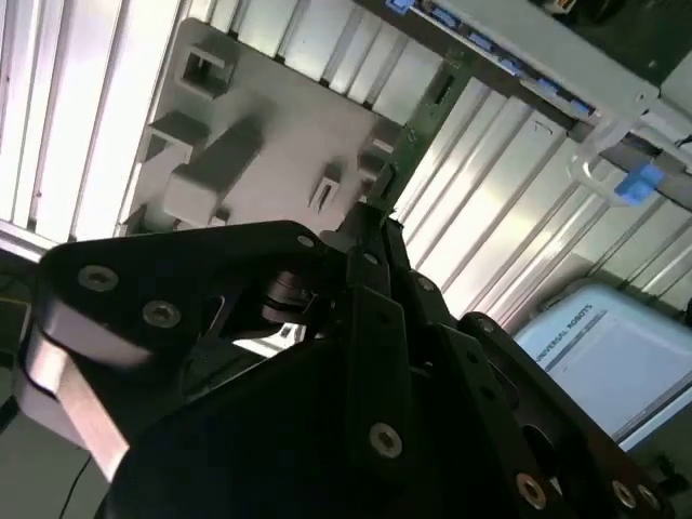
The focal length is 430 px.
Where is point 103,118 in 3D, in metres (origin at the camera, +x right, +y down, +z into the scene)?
(-0.205, -0.118, 0.361)

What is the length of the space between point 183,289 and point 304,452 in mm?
36

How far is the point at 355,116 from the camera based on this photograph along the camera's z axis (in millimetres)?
352

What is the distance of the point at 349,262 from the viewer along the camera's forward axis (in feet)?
0.384

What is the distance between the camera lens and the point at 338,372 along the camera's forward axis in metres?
0.078

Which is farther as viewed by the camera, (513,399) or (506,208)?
(506,208)

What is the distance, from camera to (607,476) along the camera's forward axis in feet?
0.268

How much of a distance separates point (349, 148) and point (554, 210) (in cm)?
20.4

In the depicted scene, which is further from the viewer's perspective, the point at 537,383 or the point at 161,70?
the point at 161,70

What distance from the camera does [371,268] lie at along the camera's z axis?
0.384ft

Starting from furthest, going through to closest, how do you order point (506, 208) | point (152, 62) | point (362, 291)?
1. point (506, 208)
2. point (152, 62)
3. point (362, 291)

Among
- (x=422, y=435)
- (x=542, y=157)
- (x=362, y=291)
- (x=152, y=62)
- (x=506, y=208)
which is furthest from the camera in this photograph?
(x=506, y=208)

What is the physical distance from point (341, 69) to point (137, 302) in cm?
31.0

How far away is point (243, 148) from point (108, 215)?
0.552 ft

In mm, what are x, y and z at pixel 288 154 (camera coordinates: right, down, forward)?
(-48, -89, 368)

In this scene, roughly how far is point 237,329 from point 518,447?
0.066 m

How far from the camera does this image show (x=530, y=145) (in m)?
0.372

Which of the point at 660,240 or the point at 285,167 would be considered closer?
the point at 285,167

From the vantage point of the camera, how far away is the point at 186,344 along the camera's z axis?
68 millimetres

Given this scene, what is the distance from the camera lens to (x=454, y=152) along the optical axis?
0.376 m

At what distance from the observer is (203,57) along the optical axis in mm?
318

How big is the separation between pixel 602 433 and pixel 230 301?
3.47 inches

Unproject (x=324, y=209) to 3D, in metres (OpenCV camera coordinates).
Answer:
(-0.018, -0.044, 0.392)
